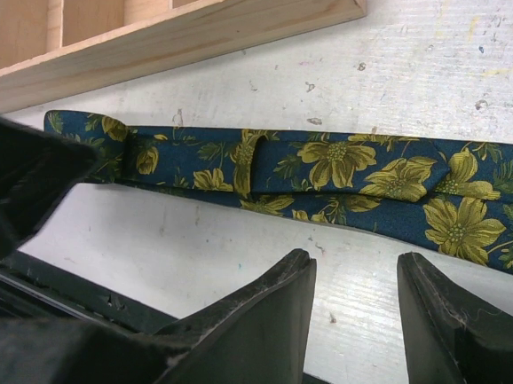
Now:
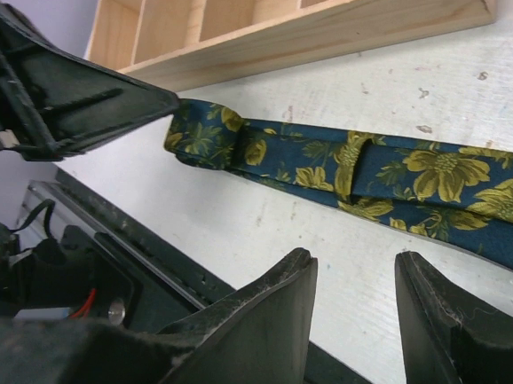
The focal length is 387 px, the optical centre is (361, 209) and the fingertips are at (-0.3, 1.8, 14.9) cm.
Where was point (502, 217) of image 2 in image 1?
[391, 196]
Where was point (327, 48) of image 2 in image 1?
[209, 47]
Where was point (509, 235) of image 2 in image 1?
[399, 211]
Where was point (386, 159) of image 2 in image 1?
[281, 153]
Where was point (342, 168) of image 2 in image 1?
[239, 167]
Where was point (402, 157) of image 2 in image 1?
[296, 150]
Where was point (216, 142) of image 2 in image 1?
[100, 154]
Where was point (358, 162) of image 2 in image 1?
[253, 160]
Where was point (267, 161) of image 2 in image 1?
[161, 169]
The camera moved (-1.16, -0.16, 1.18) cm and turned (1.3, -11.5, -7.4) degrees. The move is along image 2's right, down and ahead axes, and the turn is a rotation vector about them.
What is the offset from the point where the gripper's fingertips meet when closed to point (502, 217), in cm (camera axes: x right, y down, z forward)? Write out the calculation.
In image 1: (391, 196)
Lens distortion: small
Without the rotation = (391, 196) rotated by (-1.3, 11.5, 7.4) degrees = (472, 214)
Parallax in x = 472 - 502 = -30 px
Pixels from centre = 472 - 361 = 111 px
Depth = (focal length * move right - pixels from centre * move ahead) / parallax = (387 * (-1.16) - 111 * 1.18) / (-30) = (-448.92 - 130.98) / (-30) = -579.9 / (-30) = 19.3 cm
Right of the camera = (x - centre x) * depth / focal length = (502 - 361) * 19.3 / 387 = 7.0 cm
Down from the camera = (y - centre y) * depth / focal length = (217 - 209) * 19.3 / 387 = 0.4 cm
Offset = (right, down, depth) - fingertips = (7.0, 0.4, 19.3) - (-0.3, 1.8, 14.9) = (7.3, -1.4, 4.4) cm
Would closing now pinch that exact spot? no
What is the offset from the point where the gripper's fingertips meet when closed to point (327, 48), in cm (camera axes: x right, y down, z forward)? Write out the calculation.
In image 1: (209, 47)
Lens distortion: small, but the shift is too small to rely on once the turn is undone
Depth ≈ 27.7 cm
Right of the camera = (x - centre x) * depth / focal length = (327 - 361) * 27.7 / 387 = -2.4 cm
Down from the camera = (y - centre y) * depth / focal length = (48 - 209) * 27.7 / 387 = -11.5 cm
Offset = (right, down, depth) - fingertips = (-2.4, -11.5, 27.7) - (-0.3, 1.8, 14.9) = (-2.1, -13.3, 12.8) cm
Would closing now pinch that exact spot? no
